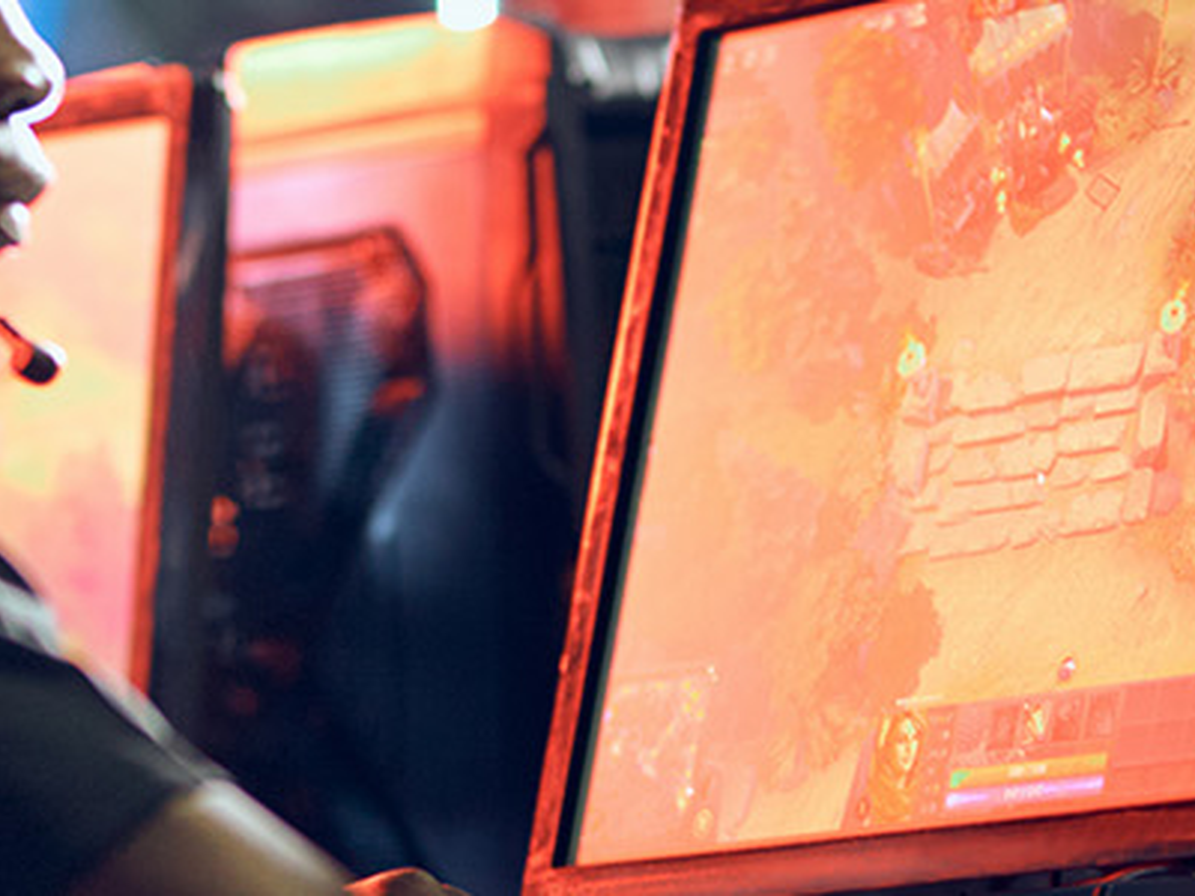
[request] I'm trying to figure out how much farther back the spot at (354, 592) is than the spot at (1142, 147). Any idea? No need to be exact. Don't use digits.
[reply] fifty-nine centimetres
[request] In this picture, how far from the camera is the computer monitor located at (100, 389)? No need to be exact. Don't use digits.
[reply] two hundred thirty-four centimetres
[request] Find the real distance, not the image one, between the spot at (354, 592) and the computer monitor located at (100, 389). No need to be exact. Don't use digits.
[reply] twenty-two centimetres
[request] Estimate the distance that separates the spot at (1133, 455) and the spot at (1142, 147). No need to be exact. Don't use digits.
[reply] thirteen centimetres
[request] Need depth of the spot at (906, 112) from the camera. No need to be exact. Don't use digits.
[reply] one hundred ninety-nine centimetres
